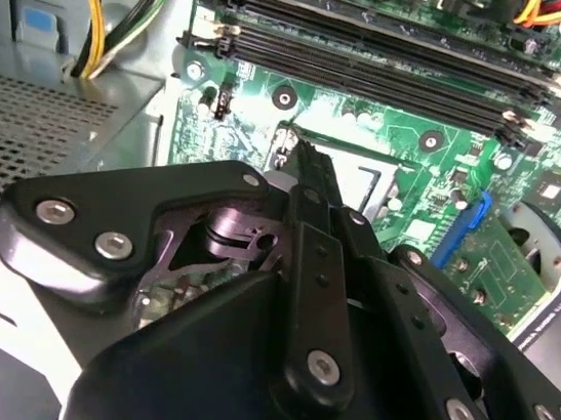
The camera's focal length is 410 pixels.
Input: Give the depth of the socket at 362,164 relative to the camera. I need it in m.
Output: 0.205
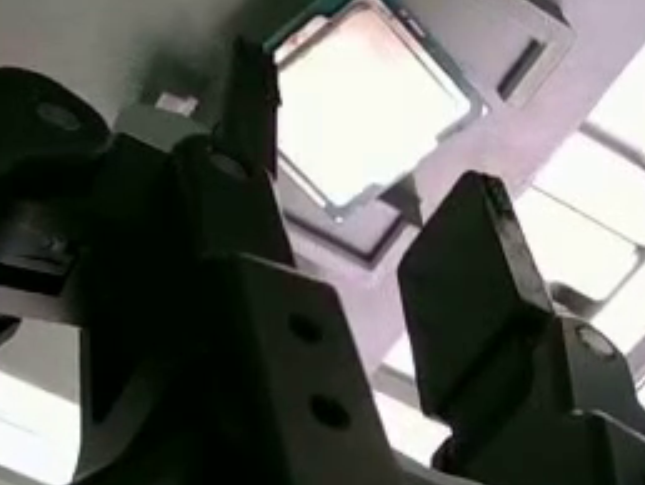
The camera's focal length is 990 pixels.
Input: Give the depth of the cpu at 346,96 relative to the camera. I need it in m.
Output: 0.179
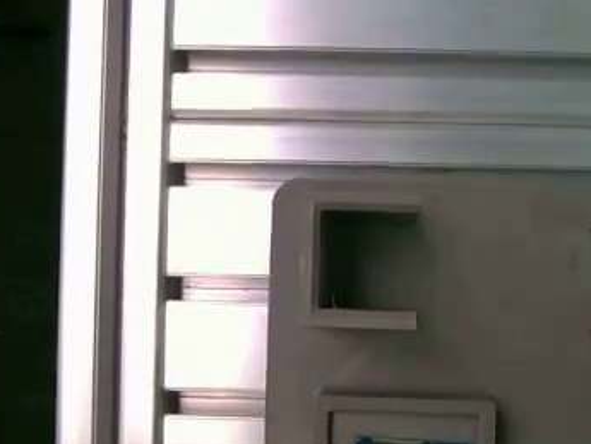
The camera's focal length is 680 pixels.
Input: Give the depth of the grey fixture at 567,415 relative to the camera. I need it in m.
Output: 0.216
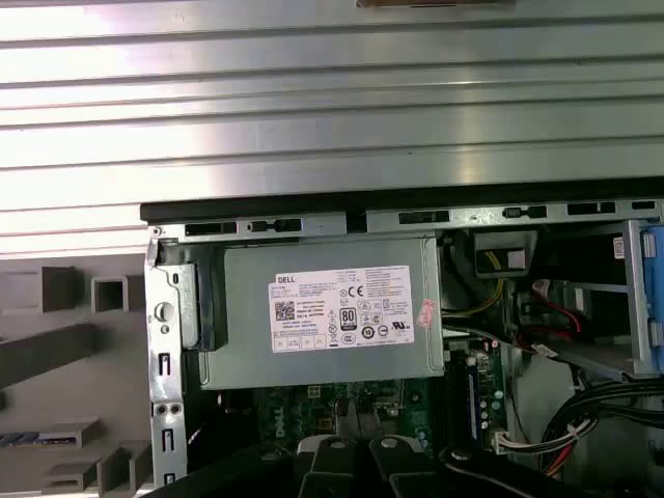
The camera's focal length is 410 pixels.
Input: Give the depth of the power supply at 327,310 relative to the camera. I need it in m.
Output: 0.224
